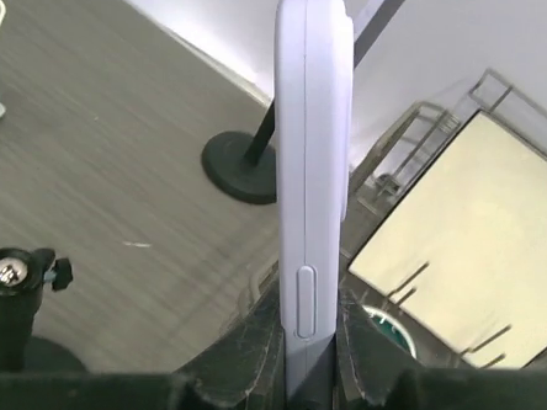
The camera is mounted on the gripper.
depth of the spot at pixel (x=20, y=280) (cm): 21.9
the spot at pixel (x=144, y=326) depth (cm): 41.8
the spot at pixel (x=171, y=92) camera depth (cm): 65.2
